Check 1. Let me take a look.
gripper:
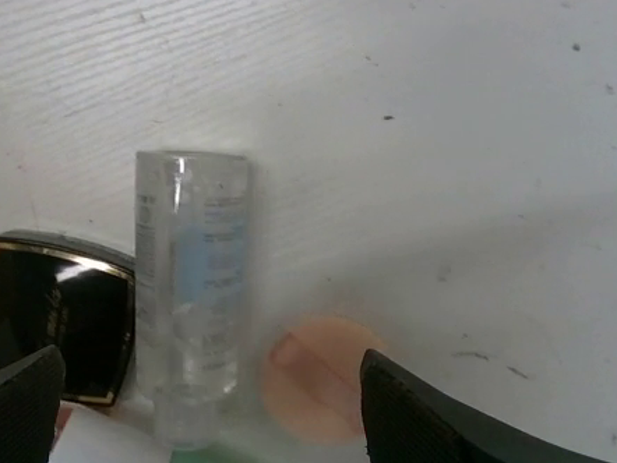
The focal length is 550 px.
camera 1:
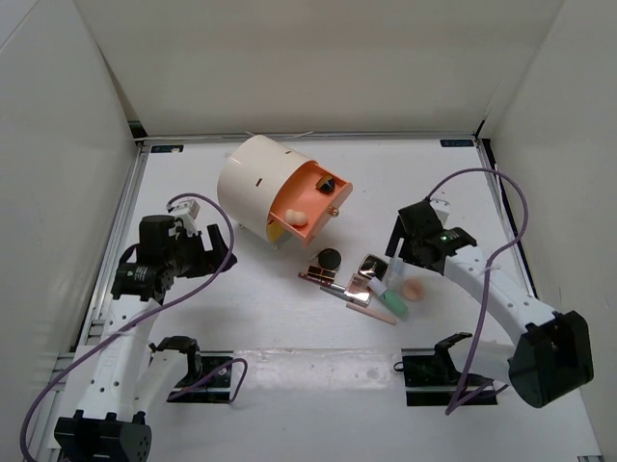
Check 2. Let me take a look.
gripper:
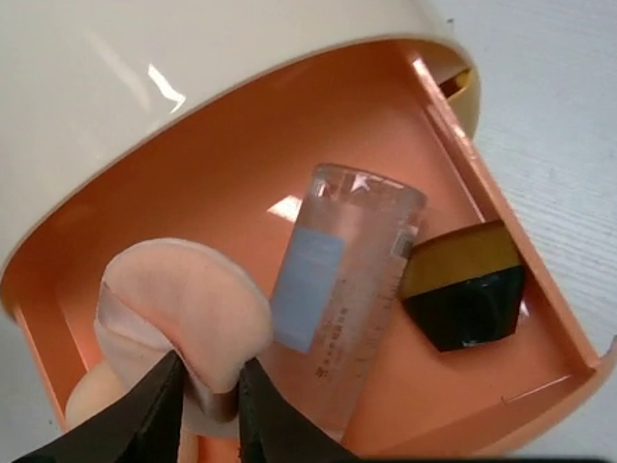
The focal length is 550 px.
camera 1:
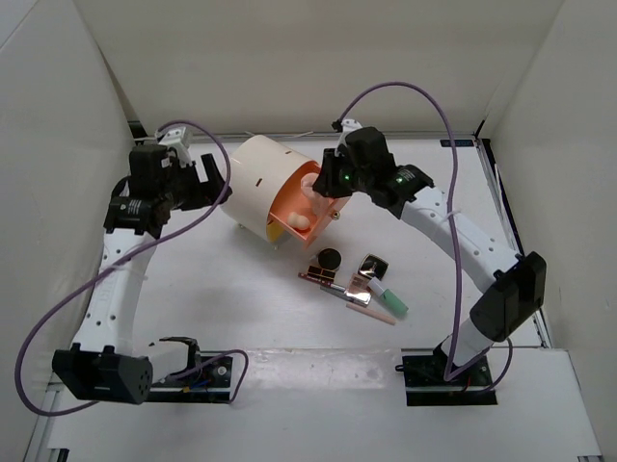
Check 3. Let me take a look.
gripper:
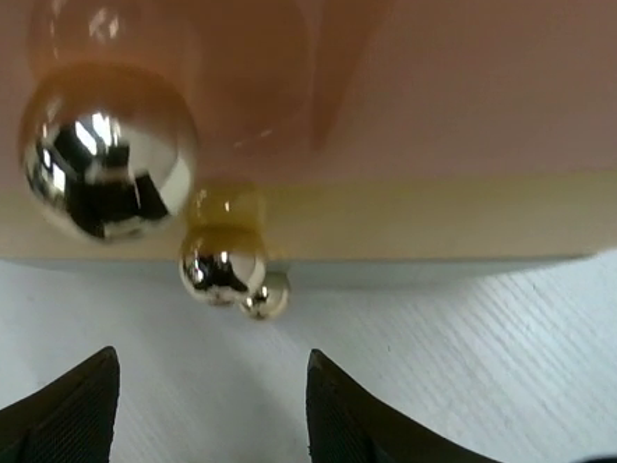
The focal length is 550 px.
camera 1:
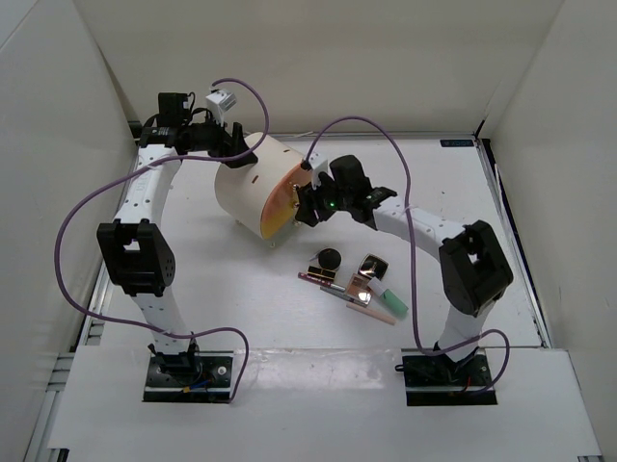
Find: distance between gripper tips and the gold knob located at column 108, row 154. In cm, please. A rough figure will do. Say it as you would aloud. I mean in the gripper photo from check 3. Eight centimetres
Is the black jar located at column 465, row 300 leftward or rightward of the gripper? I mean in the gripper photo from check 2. Right
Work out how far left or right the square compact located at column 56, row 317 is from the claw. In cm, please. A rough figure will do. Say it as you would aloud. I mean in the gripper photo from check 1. Seven centimetres to the left
